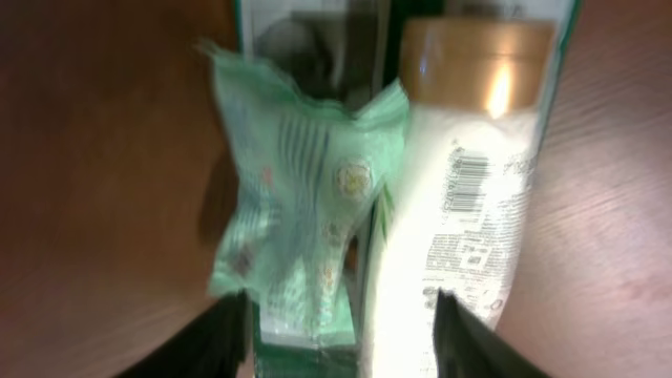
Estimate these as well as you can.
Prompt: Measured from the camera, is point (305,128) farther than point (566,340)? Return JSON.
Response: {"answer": false}

